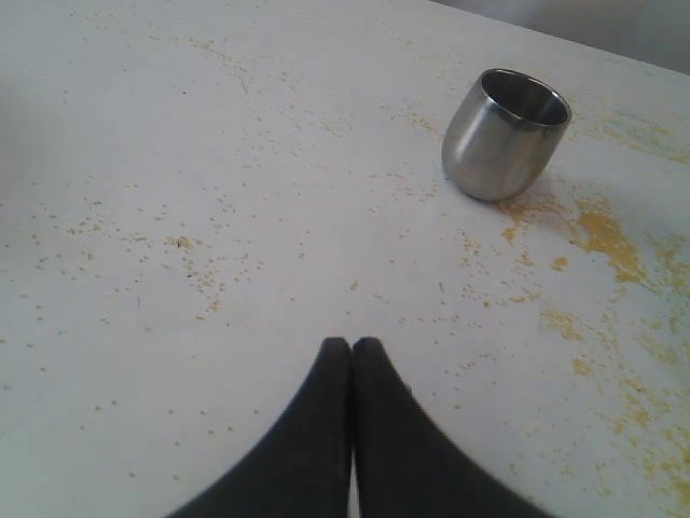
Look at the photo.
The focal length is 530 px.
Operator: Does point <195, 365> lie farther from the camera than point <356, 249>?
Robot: No
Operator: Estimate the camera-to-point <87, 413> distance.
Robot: 21.2 cm
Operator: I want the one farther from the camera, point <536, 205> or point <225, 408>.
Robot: Point <536, 205>
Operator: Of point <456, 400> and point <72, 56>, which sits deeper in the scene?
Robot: Point <72, 56>
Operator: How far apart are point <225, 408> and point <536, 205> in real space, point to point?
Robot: 27.5 cm
